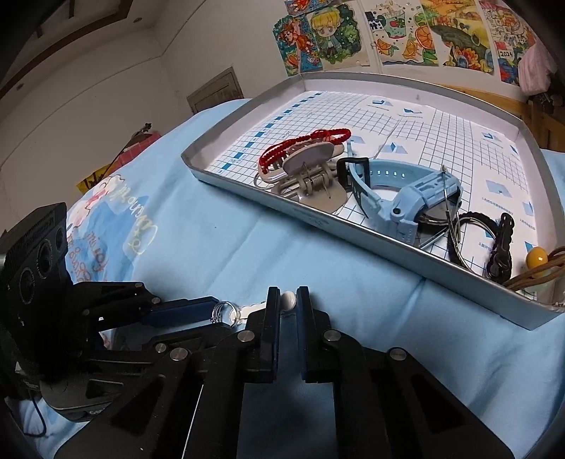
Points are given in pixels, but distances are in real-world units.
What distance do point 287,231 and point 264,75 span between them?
1.38 m

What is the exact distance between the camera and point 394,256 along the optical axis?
10.0cm

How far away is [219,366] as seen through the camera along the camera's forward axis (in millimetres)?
60

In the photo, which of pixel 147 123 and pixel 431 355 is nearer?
pixel 431 355

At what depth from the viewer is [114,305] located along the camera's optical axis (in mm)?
107

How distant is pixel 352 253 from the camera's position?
12.1cm

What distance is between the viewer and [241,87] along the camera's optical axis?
49.80 inches

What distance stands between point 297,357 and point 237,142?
24.5cm

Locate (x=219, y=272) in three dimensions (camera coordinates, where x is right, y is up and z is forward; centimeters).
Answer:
(-4.7, -2.5, 15.2)

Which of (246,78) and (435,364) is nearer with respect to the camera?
(435,364)

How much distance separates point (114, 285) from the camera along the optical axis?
12.3 centimetres

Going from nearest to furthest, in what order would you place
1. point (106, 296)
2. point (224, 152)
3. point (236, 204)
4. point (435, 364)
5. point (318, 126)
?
point (435, 364)
point (106, 296)
point (236, 204)
point (318, 126)
point (224, 152)

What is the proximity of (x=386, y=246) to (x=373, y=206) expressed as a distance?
2.1 cm

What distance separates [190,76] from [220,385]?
2.32 metres

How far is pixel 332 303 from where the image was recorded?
10.8cm

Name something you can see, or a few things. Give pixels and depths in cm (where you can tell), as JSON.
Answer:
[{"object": "yellow bead", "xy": [536, 257]}, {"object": "light blue watch", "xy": [406, 198], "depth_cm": 8.6}, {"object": "hair clip", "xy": [288, 299], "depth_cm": 11.7}, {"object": "red cord bracelet", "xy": [286, 143]}, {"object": "tray", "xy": [388, 244], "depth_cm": 9.3}]

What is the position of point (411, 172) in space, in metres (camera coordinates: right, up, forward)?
(0.078, 0.040, 0.112)

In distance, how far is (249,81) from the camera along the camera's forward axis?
1.18 meters
